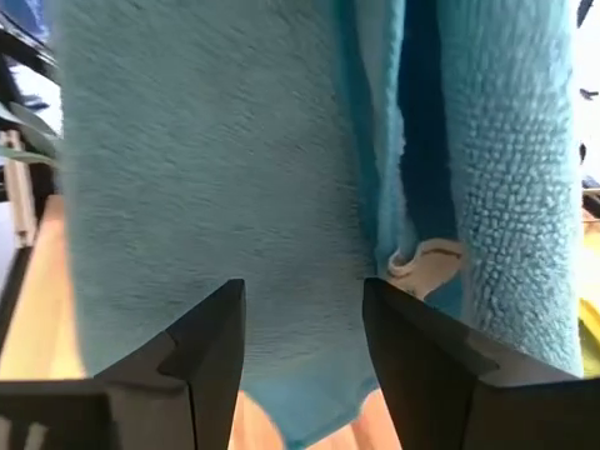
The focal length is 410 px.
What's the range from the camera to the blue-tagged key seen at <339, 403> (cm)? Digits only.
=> Not in the image
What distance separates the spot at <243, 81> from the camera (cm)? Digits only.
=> 11.2
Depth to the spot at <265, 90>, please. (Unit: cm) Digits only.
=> 11.4
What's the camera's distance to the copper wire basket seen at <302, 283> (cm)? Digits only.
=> Not in the image
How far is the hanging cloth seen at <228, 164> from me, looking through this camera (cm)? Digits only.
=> 11.8
